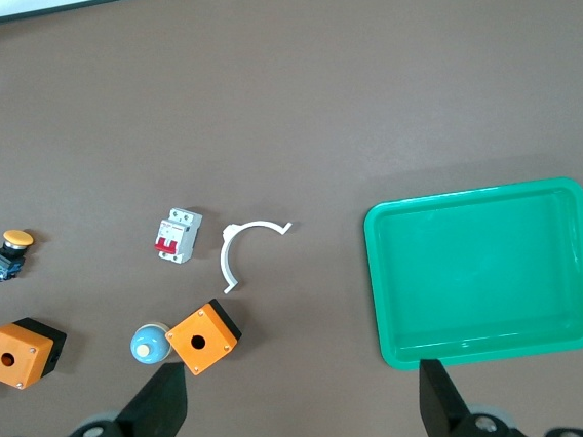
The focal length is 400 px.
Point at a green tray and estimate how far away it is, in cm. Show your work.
Pixel: (482, 272)
Endpoints: (471, 190), (494, 358)
Apparent size = sqrt((494 - 471)^2 + (358 - 190)^2) = 170 px
True size: about 26.3 cm
Distance = focal length * true size / apparent size = 400 * 26.3 / 170 = 61.9 cm
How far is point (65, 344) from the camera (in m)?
0.666
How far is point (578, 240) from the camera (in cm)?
59.3
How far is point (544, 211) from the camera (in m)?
0.614
